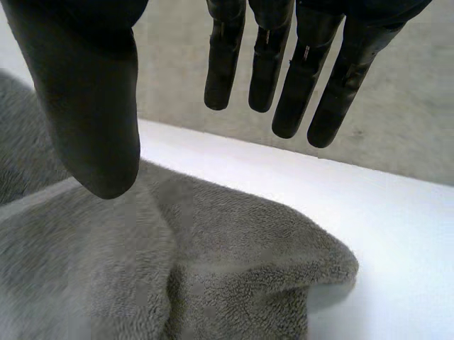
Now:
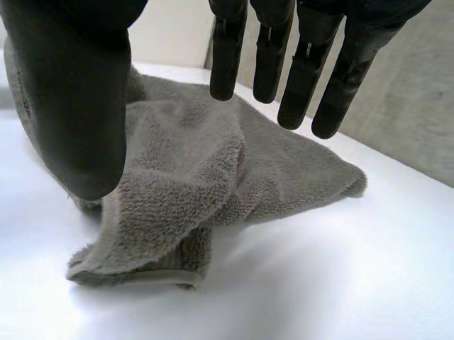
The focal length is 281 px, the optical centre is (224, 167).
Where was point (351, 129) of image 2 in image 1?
[261, 137]
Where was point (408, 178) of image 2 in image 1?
[314, 167]
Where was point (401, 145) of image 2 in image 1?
[303, 140]
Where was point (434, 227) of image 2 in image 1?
[333, 205]
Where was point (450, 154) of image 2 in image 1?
[339, 137]
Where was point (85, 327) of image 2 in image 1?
out of view
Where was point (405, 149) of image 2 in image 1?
[307, 143]
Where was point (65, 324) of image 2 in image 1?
out of view
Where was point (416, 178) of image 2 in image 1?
[320, 164]
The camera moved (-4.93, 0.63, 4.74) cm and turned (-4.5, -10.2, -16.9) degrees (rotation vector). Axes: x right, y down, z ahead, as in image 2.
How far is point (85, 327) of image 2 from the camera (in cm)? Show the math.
In image 1: out of view, so can't triangulate
Depth ≈ 15.2 cm
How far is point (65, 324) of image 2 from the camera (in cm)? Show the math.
In image 1: out of view, so can't triangulate
Depth ≈ 15.1 cm
